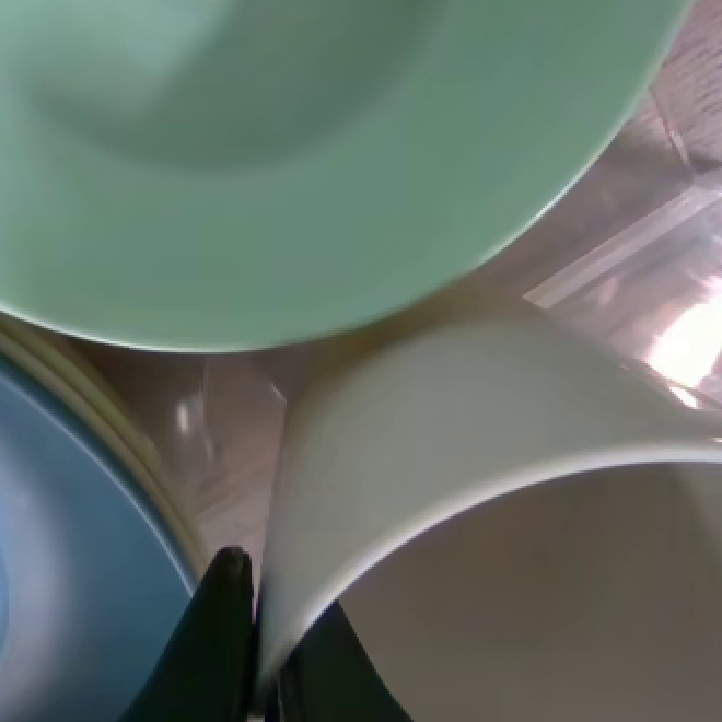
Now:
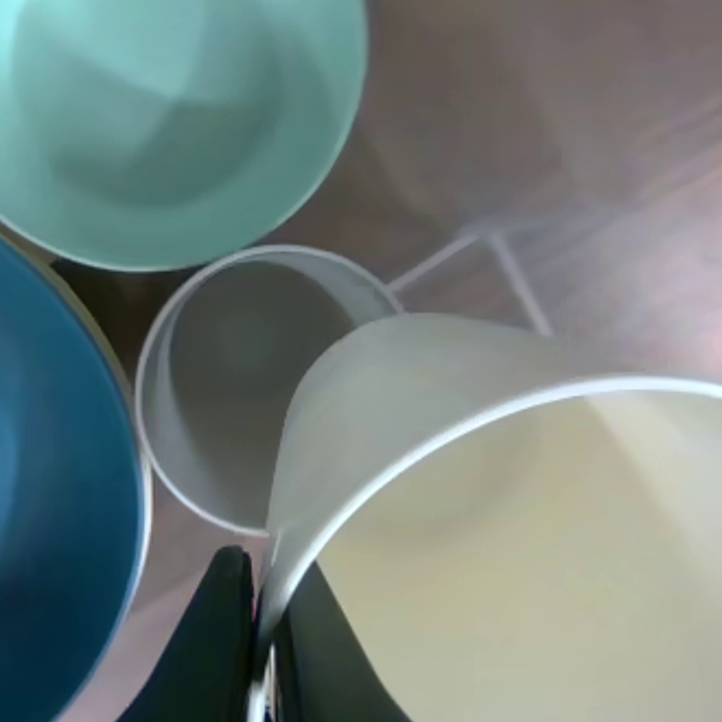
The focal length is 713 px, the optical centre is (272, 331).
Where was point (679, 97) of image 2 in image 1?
out of view
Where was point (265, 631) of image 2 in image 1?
on the gripper
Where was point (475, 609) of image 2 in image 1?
out of view
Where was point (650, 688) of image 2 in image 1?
out of view
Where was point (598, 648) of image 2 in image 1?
out of view
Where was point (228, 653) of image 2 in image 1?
on the gripper
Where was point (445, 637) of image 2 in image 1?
out of view
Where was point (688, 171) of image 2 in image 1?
out of view
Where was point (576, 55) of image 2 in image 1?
out of view
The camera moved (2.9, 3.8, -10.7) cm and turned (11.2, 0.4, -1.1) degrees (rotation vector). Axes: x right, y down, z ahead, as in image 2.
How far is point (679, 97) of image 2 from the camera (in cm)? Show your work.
Same point in image 1: out of view, so can't triangulate
Depth ≈ 28.1 cm
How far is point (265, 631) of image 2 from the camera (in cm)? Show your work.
Same point in image 1: it moves with the camera, so can't triangulate
Depth ≈ 7.7 cm
